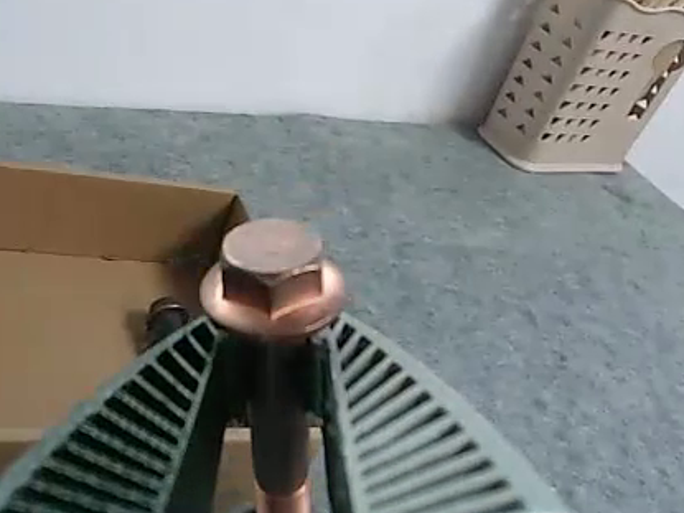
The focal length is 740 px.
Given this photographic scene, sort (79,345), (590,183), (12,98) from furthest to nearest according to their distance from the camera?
(590,183) → (12,98) → (79,345)

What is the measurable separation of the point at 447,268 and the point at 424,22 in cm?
20.6

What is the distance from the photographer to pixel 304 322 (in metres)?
0.11

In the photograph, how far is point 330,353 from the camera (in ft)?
0.36

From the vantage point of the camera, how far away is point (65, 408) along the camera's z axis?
295 mm

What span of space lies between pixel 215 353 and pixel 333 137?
19.51 inches

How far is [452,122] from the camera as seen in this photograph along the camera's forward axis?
68.3 centimetres

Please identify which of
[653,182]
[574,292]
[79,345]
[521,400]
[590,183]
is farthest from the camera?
[653,182]

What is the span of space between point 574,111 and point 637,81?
60 millimetres

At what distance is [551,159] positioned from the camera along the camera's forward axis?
651 mm

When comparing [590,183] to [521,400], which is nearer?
[521,400]

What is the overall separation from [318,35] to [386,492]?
49.0cm

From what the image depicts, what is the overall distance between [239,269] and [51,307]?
253 mm

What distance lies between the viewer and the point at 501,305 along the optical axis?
48.2 cm

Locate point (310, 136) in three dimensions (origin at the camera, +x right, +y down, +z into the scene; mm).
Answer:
(-25, -95, 583)

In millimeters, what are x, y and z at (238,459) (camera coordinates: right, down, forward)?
(-35, 69, 255)

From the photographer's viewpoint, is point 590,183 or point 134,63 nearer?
point 134,63

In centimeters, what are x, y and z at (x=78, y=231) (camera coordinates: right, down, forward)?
(-12.9, -1.2, 35.4)

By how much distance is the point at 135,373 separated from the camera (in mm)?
109

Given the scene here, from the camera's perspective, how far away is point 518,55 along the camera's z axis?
65.1 centimetres

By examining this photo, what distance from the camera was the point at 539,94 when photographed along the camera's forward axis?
0.62 m

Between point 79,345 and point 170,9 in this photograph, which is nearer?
point 79,345

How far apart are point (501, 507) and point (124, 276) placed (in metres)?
0.31
